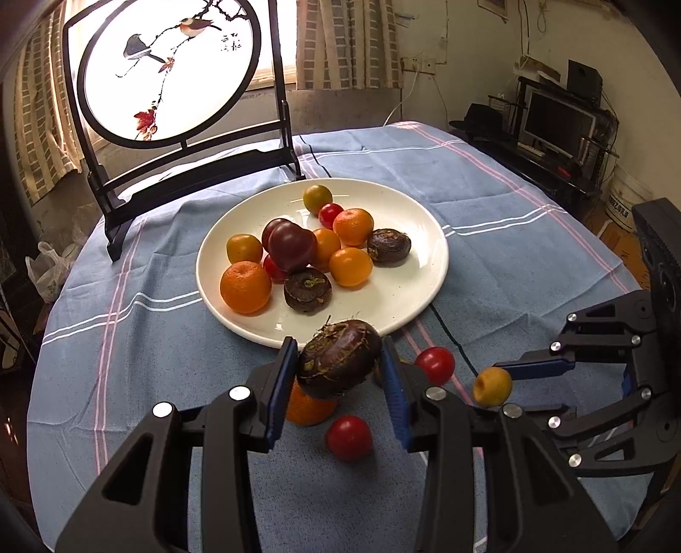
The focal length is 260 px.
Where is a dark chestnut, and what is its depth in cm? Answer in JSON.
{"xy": [386, 244], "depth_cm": 24.6}
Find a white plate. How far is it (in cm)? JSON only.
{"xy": [396, 294], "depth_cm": 23.2}
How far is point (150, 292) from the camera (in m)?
0.243
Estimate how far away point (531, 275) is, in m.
0.248
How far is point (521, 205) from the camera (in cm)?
34.7
